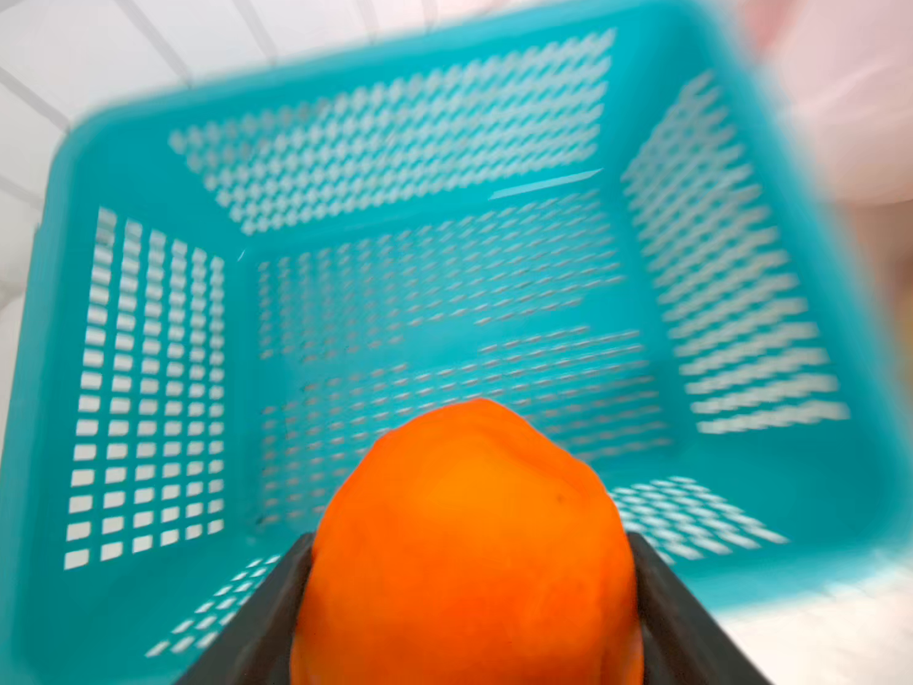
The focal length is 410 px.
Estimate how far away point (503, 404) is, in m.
0.250
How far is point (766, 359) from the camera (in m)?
0.192
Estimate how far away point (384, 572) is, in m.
0.069
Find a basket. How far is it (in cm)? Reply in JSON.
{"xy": [506, 209], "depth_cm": 28.4}
